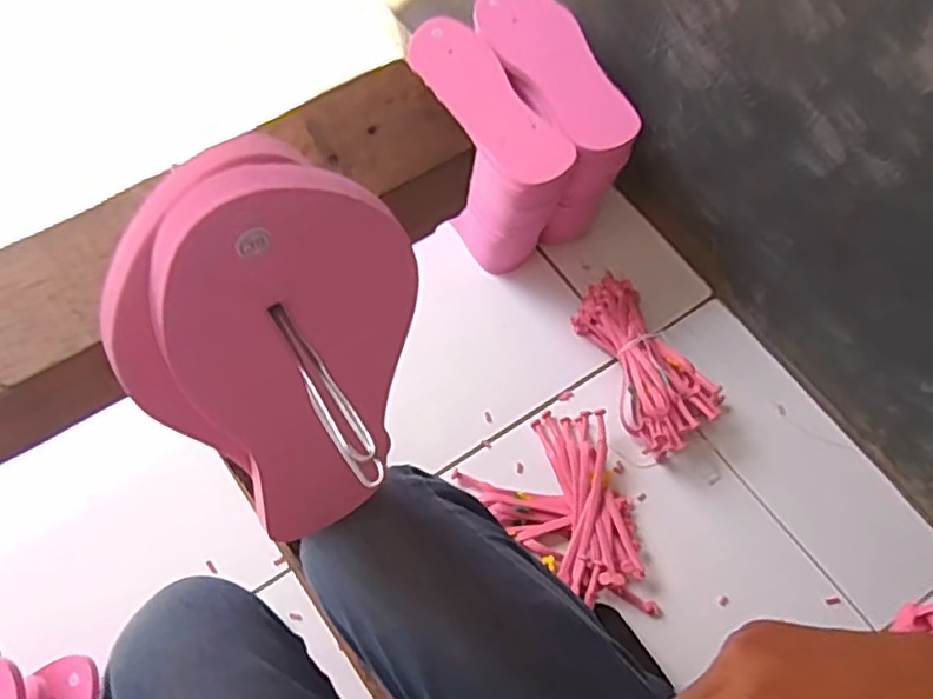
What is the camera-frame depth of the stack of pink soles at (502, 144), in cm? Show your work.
Edges: (442, 17), (514, 270)
Actual size across the line of sight ≈ 31.1 cm
Size in pixels = √((514 - 442)² + (270 - 17)²) = 263 px
Focal length ≈ 720 px
Depth = focal length × actual size / size in pixels = 720 × 31.1 / 263 = 85.1 cm
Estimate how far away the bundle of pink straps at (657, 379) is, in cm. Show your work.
Edges: (582, 297), (697, 430)
Actual size across the line of sight ≈ 20.4 cm
Size in pixels = √((697 - 582)² + (430 - 297)²) = 176 px
Depth = focal length × actual size / size in pixels = 720 × 20.4 / 176 = 83.5 cm
